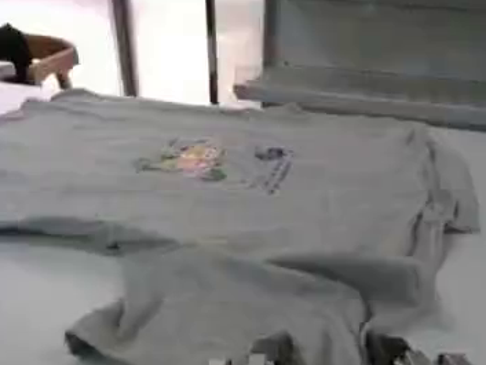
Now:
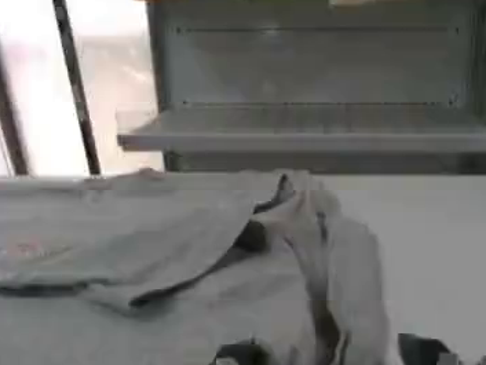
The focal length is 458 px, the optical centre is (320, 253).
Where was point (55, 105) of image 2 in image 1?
[170, 55]
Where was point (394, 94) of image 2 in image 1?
[479, 73]
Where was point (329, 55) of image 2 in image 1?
[424, 31]
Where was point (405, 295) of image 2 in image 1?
[482, 198]
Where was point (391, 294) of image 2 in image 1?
[473, 197]
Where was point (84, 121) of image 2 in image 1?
[213, 70]
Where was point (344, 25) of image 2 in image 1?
[442, 4]
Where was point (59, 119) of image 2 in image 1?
[172, 67]
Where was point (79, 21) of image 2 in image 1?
out of view
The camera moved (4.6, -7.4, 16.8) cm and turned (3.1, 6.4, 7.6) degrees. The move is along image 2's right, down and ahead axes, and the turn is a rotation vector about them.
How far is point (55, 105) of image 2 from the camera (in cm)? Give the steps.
Same point in image 1: (170, 55)
Lens distortion: small
Corrected for the turn = (170, 55) rotated by (-3.1, -6.4, -7.6) degrees = (91, 101)
Shift in x = 91 − 55 = 36 px
Pixels from centre = 91 − 320 = -229 px
Depth = (focal length × move right − pixels from centre × move ahead) ÷ shift = (458 × 4.6 − (-229) × 16.8) ÷ 36 = (2106.8 − (-3847.2)) ÷ 36 = 5954 ÷ 36 = 165.4 cm
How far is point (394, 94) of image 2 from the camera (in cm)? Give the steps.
Same point in image 1: (479, 73)
Lens distortion: small
Corrected for the turn = (479, 73) rotated by (-3.1, -6.4, -7.6) degrees = (399, 91)
Shift in x = 399 − 394 = 5 px, too small to triangulate
Estimated depth ≈ 135.6 cm
